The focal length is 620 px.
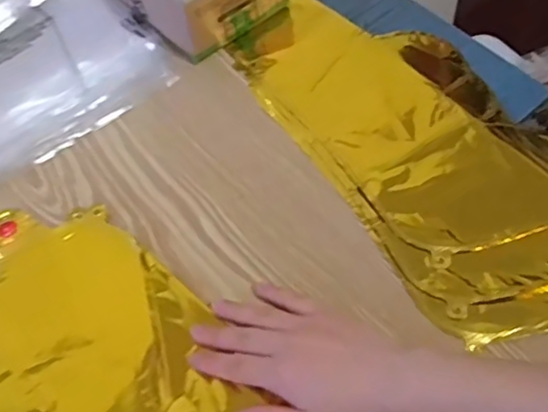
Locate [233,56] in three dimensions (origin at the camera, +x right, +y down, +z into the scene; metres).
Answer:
(-0.038, -0.146, 0.615)

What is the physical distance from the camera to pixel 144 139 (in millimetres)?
568

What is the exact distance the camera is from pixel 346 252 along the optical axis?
19.35 inches

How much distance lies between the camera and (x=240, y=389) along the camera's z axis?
43.7cm

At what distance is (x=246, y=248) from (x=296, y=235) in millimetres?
41

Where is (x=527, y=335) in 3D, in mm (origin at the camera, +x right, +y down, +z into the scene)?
(183, 94, 435)

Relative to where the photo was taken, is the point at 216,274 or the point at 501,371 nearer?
the point at 501,371

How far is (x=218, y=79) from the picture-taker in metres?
0.601

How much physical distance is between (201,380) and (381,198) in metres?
0.200

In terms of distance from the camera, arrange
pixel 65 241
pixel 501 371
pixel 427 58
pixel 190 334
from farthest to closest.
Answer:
1. pixel 427 58
2. pixel 65 241
3. pixel 190 334
4. pixel 501 371

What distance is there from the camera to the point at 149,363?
1.484ft

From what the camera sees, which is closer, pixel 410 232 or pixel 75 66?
pixel 410 232

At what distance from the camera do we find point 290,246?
0.499m

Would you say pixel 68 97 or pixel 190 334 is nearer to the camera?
pixel 190 334

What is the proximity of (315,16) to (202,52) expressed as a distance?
0.416ft

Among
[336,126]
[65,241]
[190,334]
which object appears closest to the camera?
[190,334]

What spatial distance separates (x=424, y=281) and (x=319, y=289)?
8.1 centimetres

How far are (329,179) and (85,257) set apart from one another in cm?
20.2

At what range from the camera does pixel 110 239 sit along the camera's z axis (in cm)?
50.3

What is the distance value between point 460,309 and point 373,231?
94 mm

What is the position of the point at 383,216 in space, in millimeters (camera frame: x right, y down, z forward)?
(90, 8, 505)

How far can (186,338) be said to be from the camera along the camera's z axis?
46.0 centimetres

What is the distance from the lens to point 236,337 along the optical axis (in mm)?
438
